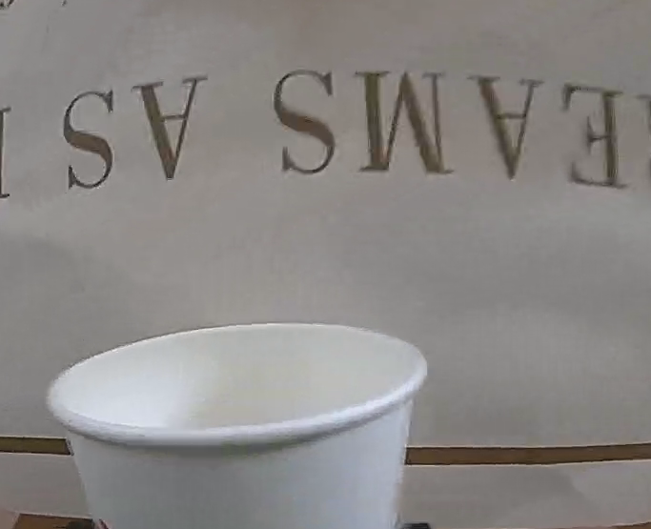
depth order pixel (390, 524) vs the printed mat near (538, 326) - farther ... the printed mat near (538, 326)
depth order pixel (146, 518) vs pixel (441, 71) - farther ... pixel (441, 71)
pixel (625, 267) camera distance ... 5.9 inches
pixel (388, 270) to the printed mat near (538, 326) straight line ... 1.7 inches
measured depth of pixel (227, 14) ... 6.1 inches
